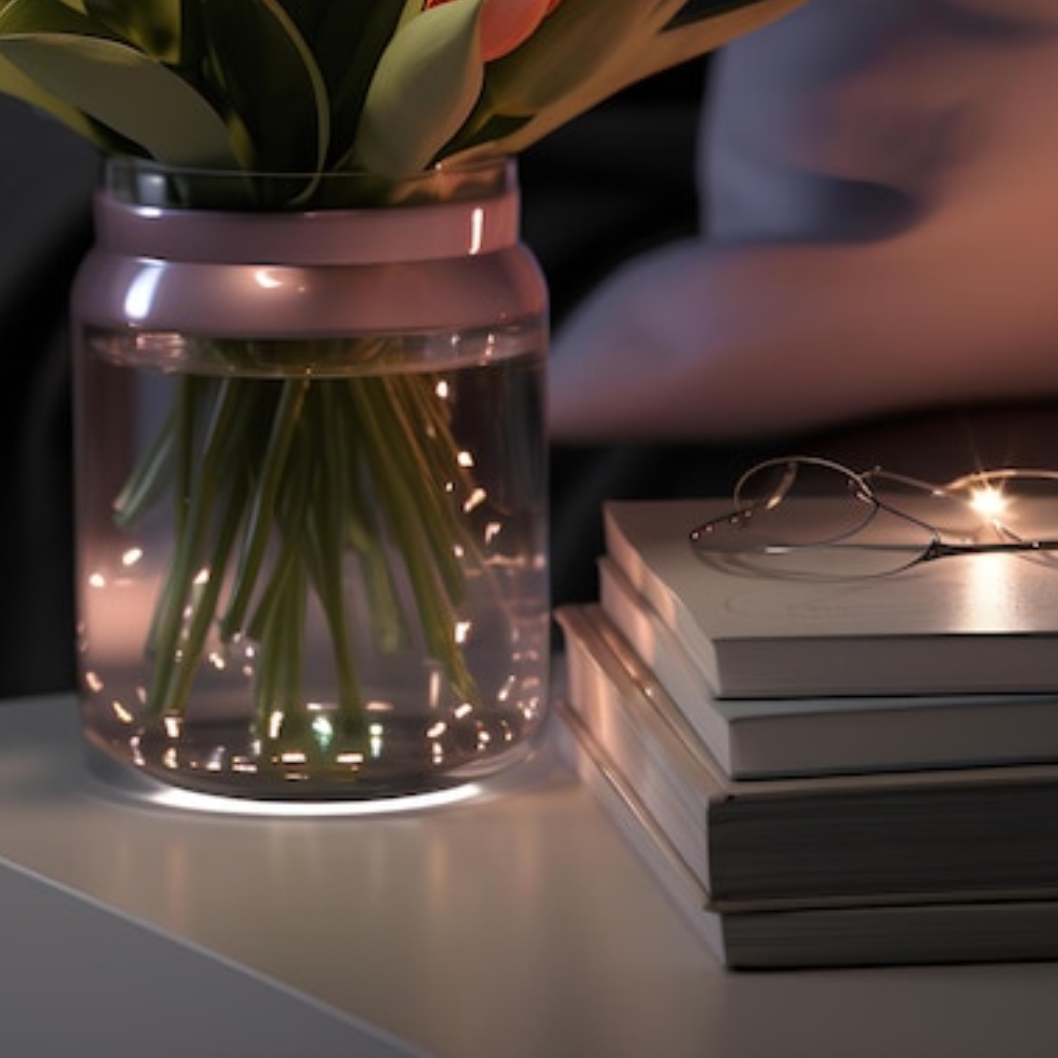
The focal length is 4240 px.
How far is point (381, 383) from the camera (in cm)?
113.4
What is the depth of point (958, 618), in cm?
104.0
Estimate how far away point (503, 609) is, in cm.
115.8
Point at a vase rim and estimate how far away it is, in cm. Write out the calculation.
Pixel: (300, 188)
Opposite edges: (99, 188), (512, 188)
Span in the image = 512 − 99 = 413 px
Real span ≈ 11.1 cm
Distance = focal length × real span ÷ span in the image = 4240 × 11.1 ÷ 413 = 114.0 cm
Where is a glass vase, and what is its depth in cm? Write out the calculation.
Pixel: (308, 484)
Opposite edges: (302, 182), (319, 796)
Span in the image = √((319 − 302)² + (796 − 182)²) = 614 px
Real span ≈ 16.5 cm
Distance = focal length × real span ÷ span in the image = 4240 × 16.5 ÷ 614 = 113.9 cm
